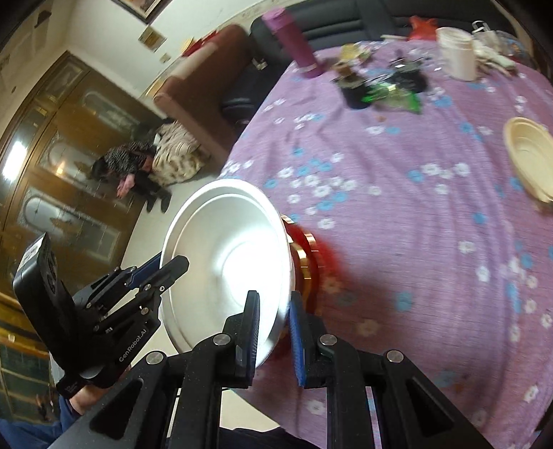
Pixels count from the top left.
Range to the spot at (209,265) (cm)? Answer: 20.7 centimeters
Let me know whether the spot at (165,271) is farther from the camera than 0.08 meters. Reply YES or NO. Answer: YES
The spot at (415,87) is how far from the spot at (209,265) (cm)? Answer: 46.1 centimeters
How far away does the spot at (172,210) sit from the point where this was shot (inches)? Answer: 83.6 inches
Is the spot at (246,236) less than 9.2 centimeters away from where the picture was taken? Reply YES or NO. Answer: NO
